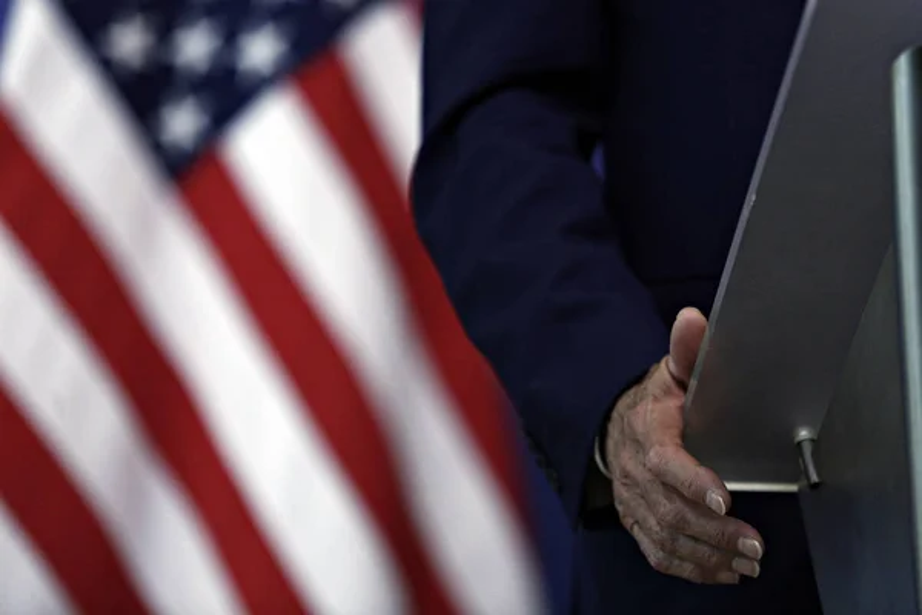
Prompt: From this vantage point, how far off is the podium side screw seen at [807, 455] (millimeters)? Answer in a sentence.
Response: The podium side screw seen at [807, 455] sits 1447 mm from the camera.

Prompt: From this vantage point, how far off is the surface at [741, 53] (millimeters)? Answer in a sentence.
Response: The surface at [741, 53] sits 2021 mm from the camera.

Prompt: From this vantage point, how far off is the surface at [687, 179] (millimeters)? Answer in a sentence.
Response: The surface at [687, 179] sits 2024 mm from the camera.

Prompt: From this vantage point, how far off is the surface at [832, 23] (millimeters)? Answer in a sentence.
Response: The surface at [832, 23] sits 1234 mm from the camera.

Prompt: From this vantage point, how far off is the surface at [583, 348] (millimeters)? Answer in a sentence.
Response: The surface at [583, 348] sits 1801 mm from the camera.

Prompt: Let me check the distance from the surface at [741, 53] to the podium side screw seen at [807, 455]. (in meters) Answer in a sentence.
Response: A string stretched from the surface at [741, 53] to the podium side screw seen at [807, 455] would measure 0.683 m.

